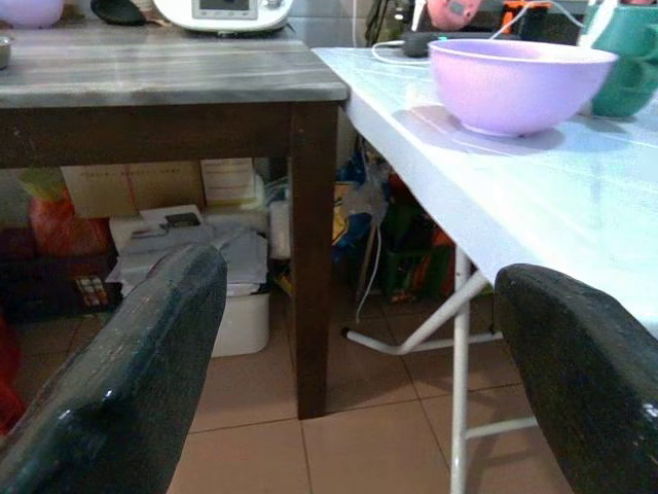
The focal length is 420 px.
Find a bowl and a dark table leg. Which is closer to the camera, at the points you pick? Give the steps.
Bowl: pixel (506, 87), depth ≈ 30.0 cm
Dark table leg: pixel (314, 118), depth ≈ 52.4 cm
Depths: 30.0 < 52.4
Closer: bowl
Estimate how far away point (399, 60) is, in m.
0.674
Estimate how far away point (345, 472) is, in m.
0.830
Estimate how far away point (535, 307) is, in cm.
8.5
